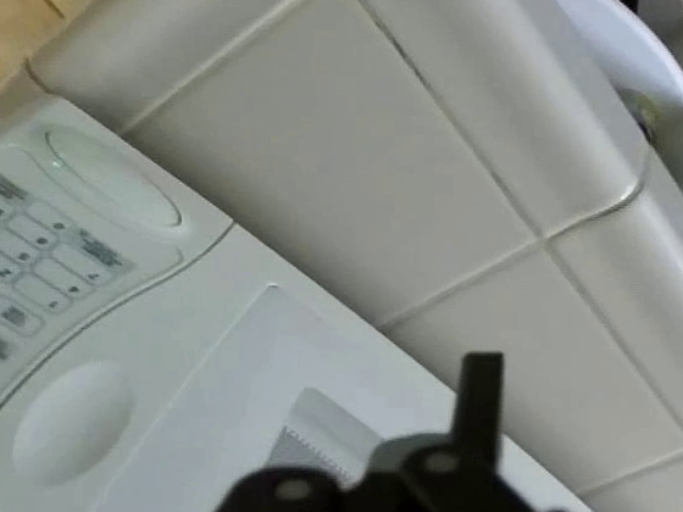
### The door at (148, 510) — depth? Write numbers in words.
thirteen inches

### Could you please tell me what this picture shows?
It shows a tilted close-up of a white appliance that looks like a microwave, beside a white tiled counter, with a dark gripper at the bottom edge.

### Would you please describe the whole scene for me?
A white appliance with a keypad, which looks like a microwave, fills the lower left of the view, next to a counter covered in white tiles. Part of a rounded white object, possibly a sink or bowl, is visible at the upper right. A dark, blurry gripper reaches in from the bottom.

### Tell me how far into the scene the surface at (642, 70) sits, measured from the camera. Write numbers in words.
twenty-seven inches

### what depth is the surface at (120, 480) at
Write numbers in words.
thirteen inches

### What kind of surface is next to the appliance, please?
A white tiled counter

